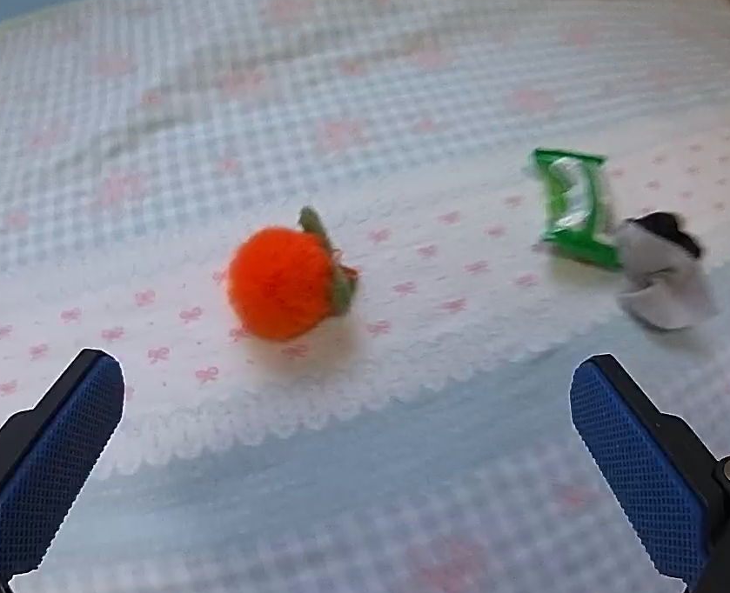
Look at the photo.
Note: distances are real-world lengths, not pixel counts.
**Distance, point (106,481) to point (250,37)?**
430 millimeters

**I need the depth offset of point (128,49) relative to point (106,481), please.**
196 millimeters

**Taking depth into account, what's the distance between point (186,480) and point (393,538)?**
128 millimeters

